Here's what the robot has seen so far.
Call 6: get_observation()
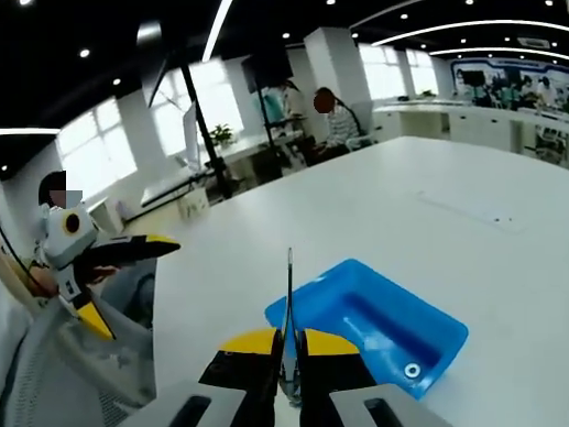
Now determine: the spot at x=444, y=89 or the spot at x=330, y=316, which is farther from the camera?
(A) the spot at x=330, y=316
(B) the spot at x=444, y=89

B

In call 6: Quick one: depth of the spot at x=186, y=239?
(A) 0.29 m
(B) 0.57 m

B

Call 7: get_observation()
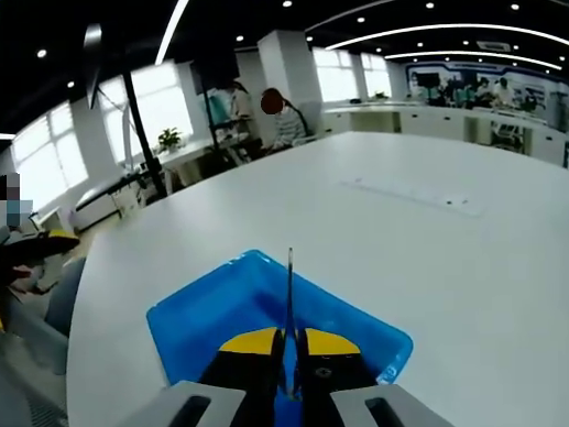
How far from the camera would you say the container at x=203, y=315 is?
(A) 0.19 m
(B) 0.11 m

A

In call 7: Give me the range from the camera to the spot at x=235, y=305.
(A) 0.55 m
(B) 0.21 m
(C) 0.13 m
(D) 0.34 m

B

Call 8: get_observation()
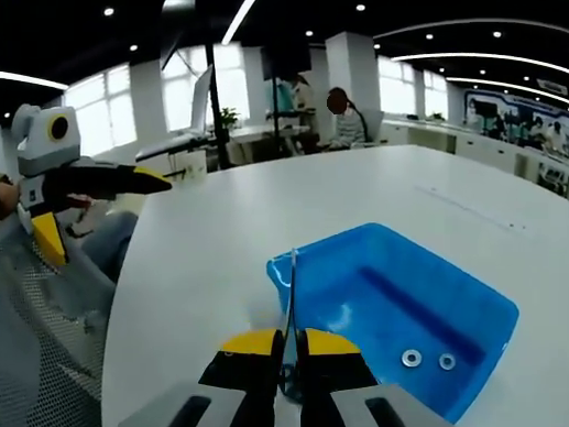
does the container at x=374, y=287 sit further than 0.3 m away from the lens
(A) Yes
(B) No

B

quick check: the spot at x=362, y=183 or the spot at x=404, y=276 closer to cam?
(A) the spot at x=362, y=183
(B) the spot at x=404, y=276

B

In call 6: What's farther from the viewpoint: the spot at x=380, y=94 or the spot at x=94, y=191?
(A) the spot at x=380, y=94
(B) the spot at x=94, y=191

A

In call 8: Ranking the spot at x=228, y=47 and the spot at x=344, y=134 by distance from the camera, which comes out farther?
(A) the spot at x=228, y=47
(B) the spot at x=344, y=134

A

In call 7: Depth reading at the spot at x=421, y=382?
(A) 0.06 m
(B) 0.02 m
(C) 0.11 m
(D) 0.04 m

C

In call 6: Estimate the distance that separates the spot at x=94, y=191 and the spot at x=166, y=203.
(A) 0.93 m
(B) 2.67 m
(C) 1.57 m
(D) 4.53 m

C

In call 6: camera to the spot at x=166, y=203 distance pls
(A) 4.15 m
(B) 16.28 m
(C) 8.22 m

A

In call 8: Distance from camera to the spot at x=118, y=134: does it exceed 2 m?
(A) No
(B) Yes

B

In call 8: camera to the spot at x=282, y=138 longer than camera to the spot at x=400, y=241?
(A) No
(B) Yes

B

